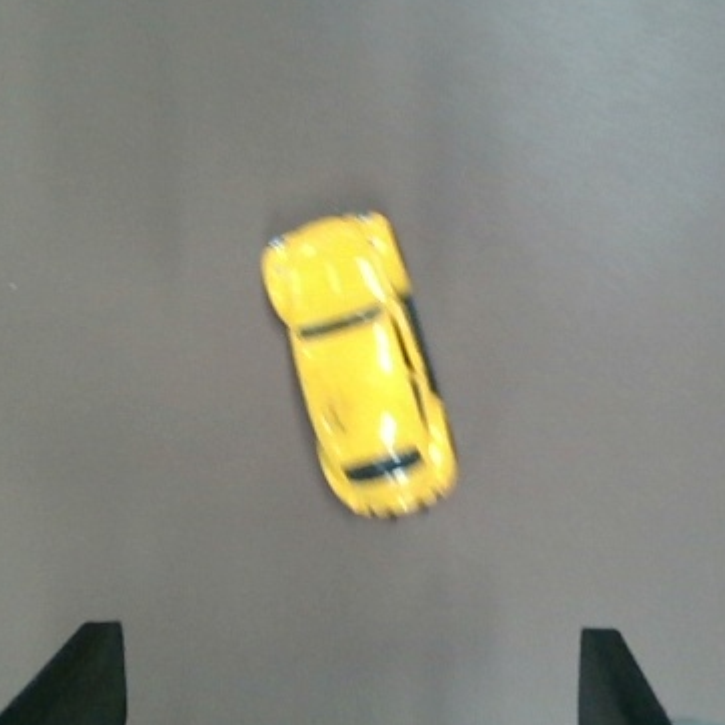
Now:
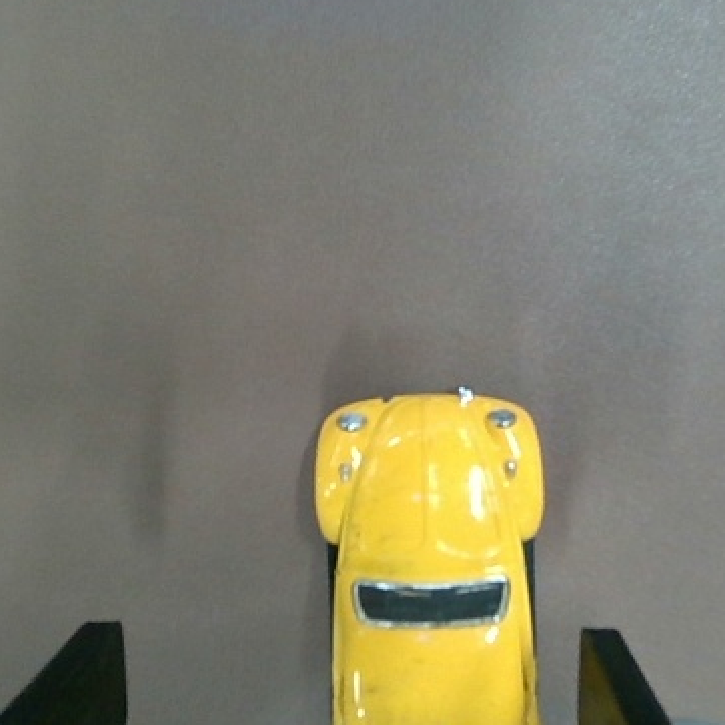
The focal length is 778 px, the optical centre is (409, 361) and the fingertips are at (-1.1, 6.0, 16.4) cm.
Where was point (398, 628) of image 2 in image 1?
[325, 341]
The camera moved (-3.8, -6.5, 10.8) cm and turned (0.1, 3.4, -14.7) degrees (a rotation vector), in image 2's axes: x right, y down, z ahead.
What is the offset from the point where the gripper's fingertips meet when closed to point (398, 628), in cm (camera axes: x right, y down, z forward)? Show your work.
In image 1: (325, 341)
Lens distortion: small
Without the rotation = (325, 341) rotated by (-0.1, -3.4, 14.7) degrees = (286, 315)
Parallax in y = 315 − 628 = -313 px
Pixels from centre = 315 − 361 = -46 px
Depth = (focal length × move down − pixels from centre × move ahead) ÷ parallax = (778 × (-6.5) − (-46) × 10.8) ÷ (-313) = (-5057 − (-496.8)) ÷ (-313) = -4560.2 ÷ (-313) = 14.6 cm
Right of the camera = (x − centre x) × depth ÷ focal length = (398 − 409) × 14.6 ÷ 778 = -0.2 cm
Down from the camera = (y − centre y) × depth ÷ focal length = (628 − 361) × 14.6 ÷ 778 = 5.0 cm
From the fingertips = (right, down, depth) − fingertips = (-0.2, 5.0, 14.6) − (-1.1, 6.0, 16.4) = (0.9, -1.0, -1.8) cm
Between the fingers? maybe
